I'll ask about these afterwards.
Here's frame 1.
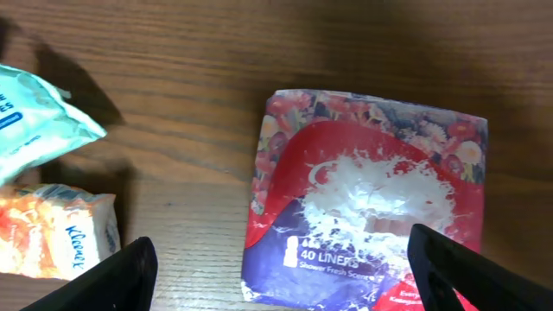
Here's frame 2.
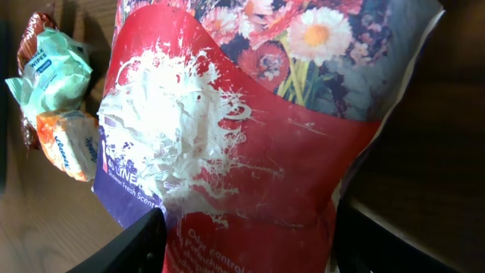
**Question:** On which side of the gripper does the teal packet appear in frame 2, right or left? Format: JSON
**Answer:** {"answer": "left"}

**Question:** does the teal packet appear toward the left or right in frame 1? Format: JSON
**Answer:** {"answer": "left"}

